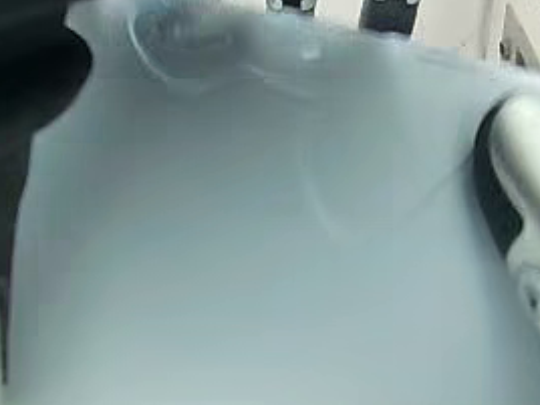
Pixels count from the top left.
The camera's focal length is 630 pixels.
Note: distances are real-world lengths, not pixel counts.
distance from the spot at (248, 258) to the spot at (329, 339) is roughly 24 mm
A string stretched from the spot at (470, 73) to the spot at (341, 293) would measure 55 mm.
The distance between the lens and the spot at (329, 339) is 129 mm.
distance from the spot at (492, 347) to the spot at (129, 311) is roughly 73 mm
